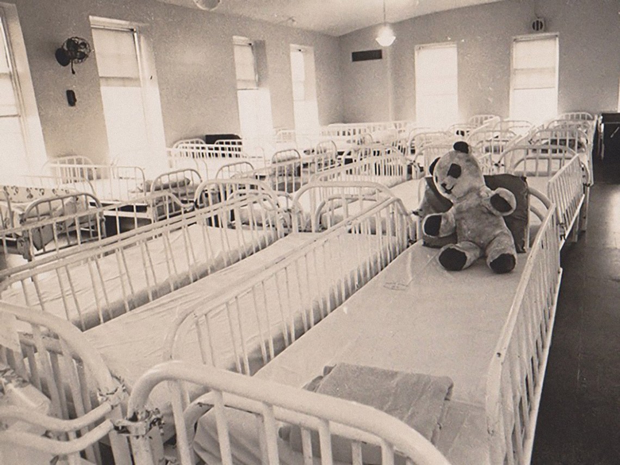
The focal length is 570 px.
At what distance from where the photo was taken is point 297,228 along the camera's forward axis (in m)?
3.58

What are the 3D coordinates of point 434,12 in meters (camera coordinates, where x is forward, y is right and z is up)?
(9.67, 2.12, 3.75)

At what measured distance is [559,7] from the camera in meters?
8.82

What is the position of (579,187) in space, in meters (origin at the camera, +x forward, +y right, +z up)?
(4.48, 2.13, 0.36)

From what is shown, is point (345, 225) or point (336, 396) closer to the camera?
point (336, 396)

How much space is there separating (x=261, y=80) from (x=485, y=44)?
3.81m

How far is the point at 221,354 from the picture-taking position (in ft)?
6.49

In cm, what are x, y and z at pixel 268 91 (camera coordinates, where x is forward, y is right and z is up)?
(862, -63, 215)

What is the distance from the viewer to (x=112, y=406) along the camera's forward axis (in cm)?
123

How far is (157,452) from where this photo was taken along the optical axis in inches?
61.1

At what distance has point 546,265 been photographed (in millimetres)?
2572

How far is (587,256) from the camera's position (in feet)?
13.2

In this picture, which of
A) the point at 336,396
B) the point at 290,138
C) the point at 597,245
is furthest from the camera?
the point at 290,138

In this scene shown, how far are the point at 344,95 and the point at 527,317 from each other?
926cm

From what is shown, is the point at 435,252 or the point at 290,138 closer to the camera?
the point at 435,252

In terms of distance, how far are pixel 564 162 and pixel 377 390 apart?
13.6 ft

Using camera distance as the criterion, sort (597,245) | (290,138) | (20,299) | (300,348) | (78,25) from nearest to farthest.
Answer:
(300,348), (20,299), (597,245), (78,25), (290,138)

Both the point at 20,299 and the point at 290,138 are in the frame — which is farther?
the point at 290,138

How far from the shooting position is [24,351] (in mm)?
1628

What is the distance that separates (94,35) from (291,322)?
5.13m

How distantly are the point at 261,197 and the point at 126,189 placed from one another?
244 cm

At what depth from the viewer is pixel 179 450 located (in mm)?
1155

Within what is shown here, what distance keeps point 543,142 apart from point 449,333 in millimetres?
5015
